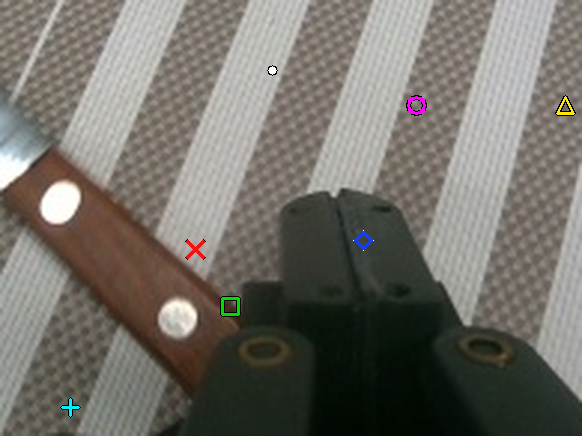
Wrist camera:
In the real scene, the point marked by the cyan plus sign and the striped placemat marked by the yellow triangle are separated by 10.3 centimetres, point to point.
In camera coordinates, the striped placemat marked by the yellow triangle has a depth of 12.2 centimetres.
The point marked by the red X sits 11.4 centimetres from the camera.
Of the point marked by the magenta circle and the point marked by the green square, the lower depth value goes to the point marked by the green square.
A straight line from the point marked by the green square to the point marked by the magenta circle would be 5.2 centimetres long.
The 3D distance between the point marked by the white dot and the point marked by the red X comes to 3.7 centimetres.
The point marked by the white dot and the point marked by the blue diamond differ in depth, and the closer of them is the point marked by the blue diamond.
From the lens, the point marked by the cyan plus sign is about 10.7 centimetres away.
